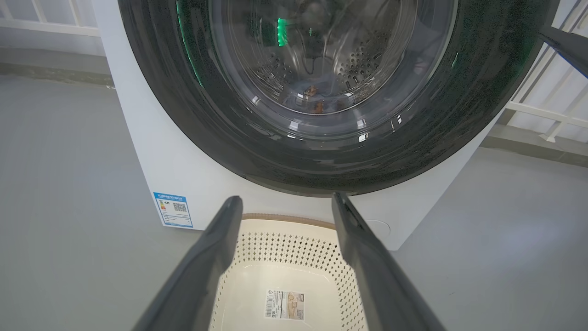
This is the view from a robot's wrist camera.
Measured point to point, the spot at pixel x=451, y=74 and the glossy black washing machine door near x=183, y=115 are thirty-six centimetres apart.
The spot at pixel x=467, y=214 and the spot at pixel x=86, y=132 sit about one hundred thirty-one centimetres from each other.
Given the spot at pixel x=535, y=155 and the glossy black washing machine door near x=183, y=115, the farther one from the lens is the spot at pixel x=535, y=155.
The direct distance between the spot at pixel x=384, y=42 and the spot at pixel x=535, y=155 works out to one hundred fifty-six centimetres.
The distance between the lens and the spot at pixel x=467, y=214 is seventy-five centimetres.
The spot at pixel x=274, y=198 and the spot at pixel x=104, y=116 sit about seventy-seven centimetres from each other.
The photo places the spot at pixel x=104, y=116 at a depth of seventy-nine centimetres.
Of the spot at pixel x=274, y=198 and the spot at pixel x=86, y=132, the one nearer the lens is the spot at pixel x=274, y=198.
